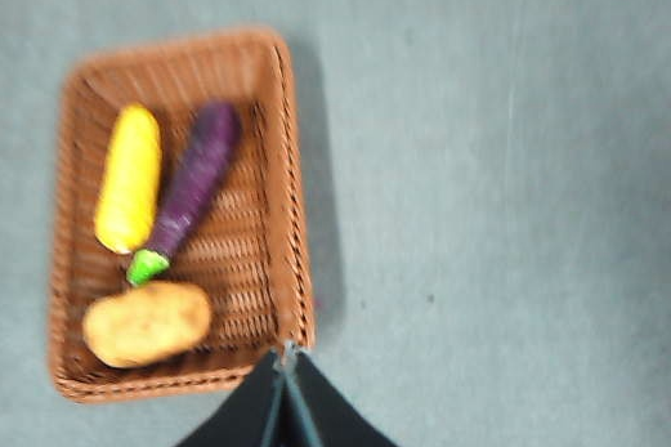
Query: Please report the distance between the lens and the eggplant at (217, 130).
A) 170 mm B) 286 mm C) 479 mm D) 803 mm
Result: C)
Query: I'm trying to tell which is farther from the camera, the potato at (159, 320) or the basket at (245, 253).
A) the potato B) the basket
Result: B)
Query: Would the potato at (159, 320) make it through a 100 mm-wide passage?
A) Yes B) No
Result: A)
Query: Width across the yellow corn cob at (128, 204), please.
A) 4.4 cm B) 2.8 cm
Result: A)
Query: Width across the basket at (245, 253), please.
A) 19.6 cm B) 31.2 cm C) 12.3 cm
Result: A)
